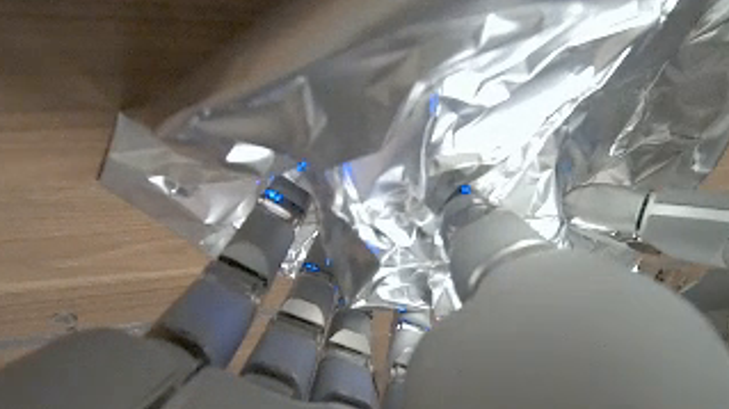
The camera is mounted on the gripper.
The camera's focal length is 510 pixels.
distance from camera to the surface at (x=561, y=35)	13.1 cm
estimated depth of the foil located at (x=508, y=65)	13.1 cm
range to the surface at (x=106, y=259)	21.8 cm
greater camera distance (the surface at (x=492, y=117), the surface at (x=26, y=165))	The surface at (x=26, y=165)
